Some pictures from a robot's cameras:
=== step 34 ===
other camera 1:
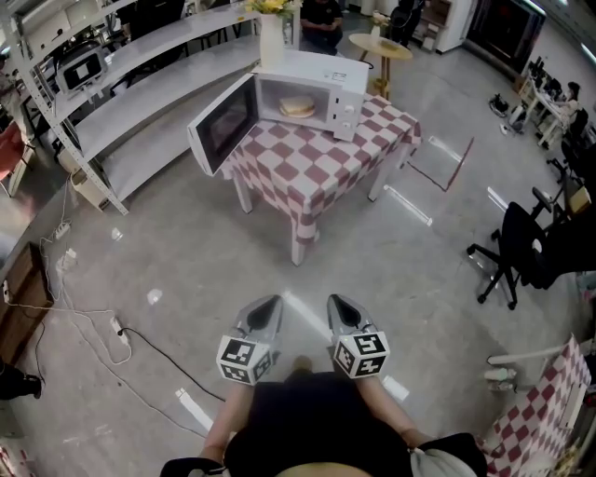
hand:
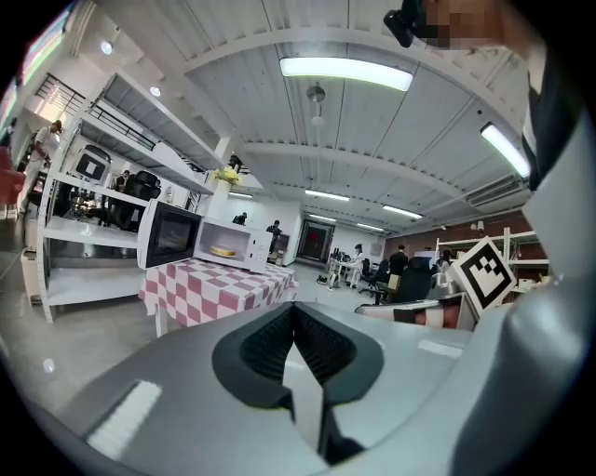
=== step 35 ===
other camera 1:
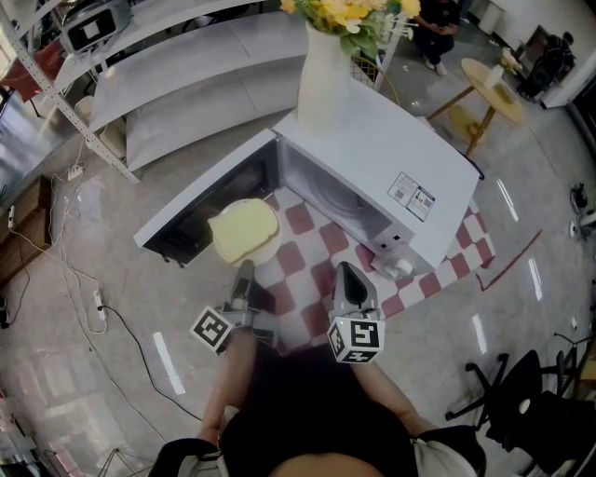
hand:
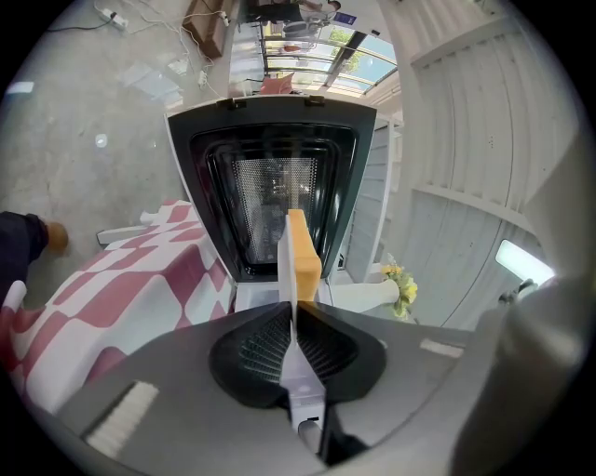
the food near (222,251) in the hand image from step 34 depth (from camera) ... 73 cm.
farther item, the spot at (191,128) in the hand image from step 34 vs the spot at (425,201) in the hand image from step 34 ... The spot at (425,201) in the hand image from step 34.
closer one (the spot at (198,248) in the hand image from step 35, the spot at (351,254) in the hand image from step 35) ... The spot at (198,248) in the hand image from step 35.
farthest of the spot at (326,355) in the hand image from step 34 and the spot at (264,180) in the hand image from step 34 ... The spot at (264,180) in the hand image from step 34.
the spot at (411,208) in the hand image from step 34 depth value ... 349 cm.
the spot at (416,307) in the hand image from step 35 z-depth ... 162 cm.
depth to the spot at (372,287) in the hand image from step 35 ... 38 cm.
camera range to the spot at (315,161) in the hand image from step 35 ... 16 cm.
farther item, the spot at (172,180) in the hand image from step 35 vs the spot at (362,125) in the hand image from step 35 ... The spot at (172,180) in the hand image from step 35.
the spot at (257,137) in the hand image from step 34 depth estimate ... 246 cm.
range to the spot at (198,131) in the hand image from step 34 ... 247 cm.
